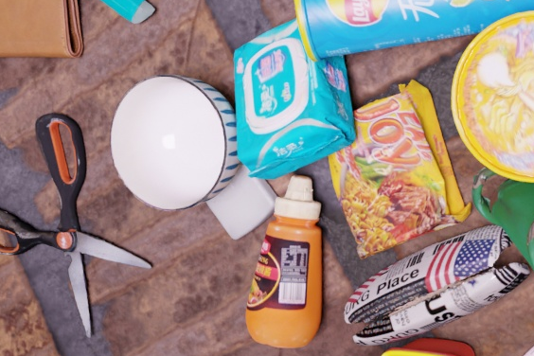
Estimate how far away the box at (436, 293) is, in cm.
72.3
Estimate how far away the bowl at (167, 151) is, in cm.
76.0
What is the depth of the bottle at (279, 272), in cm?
76.9
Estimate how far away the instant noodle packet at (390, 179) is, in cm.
73.6
